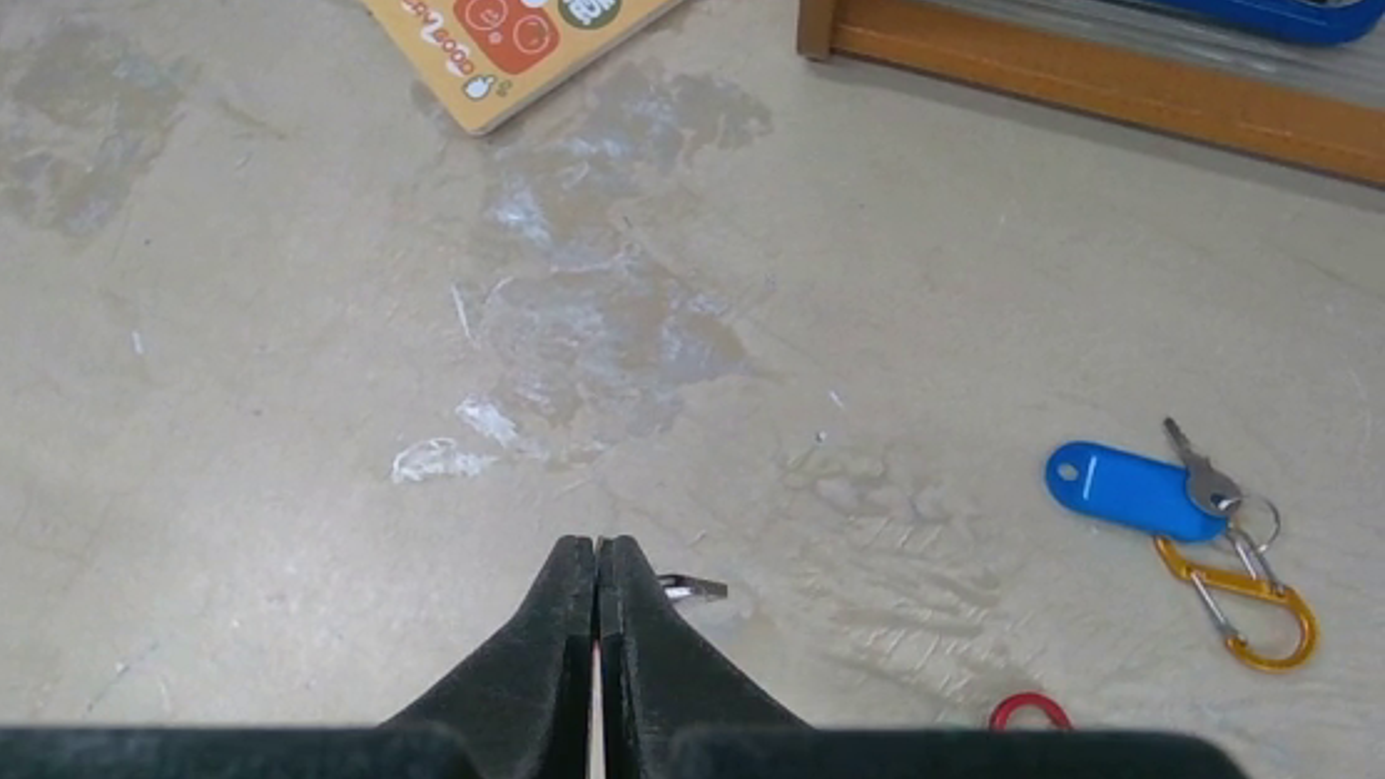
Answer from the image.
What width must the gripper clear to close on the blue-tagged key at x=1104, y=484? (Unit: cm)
~2.0 cm.
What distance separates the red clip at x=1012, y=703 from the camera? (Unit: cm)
~26.3 cm.
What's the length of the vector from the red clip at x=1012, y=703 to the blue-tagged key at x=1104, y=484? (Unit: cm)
~6.8 cm.
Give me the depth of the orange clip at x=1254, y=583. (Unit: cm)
~26.5 cm.
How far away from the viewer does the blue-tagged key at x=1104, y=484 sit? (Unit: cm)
~27.7 cm.
